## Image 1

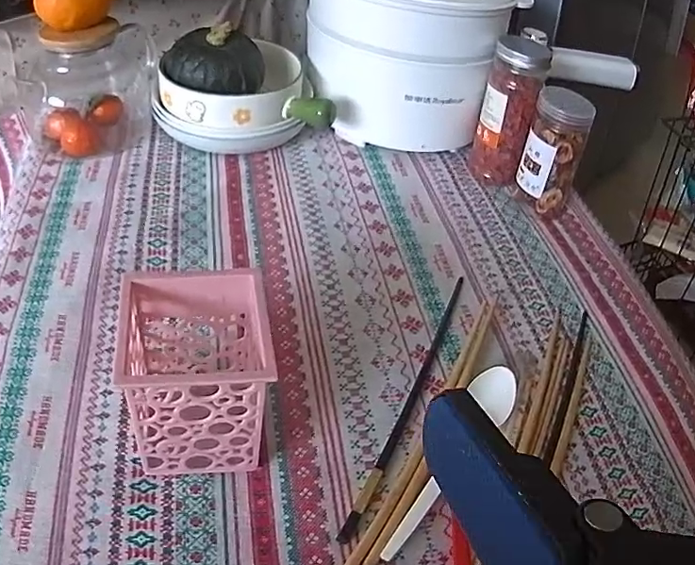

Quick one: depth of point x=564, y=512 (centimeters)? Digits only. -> 8.2
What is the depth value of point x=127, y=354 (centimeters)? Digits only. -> 26.5
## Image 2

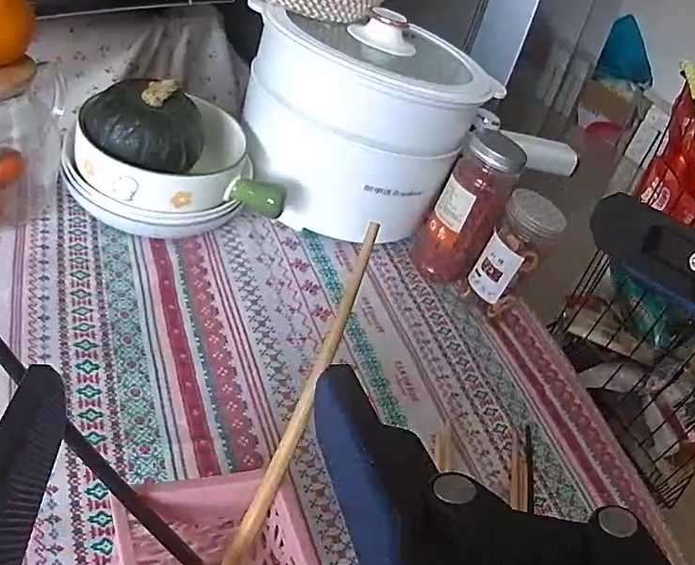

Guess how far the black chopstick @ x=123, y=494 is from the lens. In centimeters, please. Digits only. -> 20.6
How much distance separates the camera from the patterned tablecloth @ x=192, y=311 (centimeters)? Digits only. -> 43.1
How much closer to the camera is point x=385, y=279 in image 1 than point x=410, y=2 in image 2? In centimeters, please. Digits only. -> 25.9
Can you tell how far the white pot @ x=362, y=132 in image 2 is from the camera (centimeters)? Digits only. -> 47.5
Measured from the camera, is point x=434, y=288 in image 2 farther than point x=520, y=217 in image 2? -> yes
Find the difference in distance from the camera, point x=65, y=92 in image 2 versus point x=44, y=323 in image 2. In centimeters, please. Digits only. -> 22.7
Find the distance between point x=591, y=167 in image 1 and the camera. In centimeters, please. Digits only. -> 115.2
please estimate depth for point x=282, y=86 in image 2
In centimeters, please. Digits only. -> 48.2
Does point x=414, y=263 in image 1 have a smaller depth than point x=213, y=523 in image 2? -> no
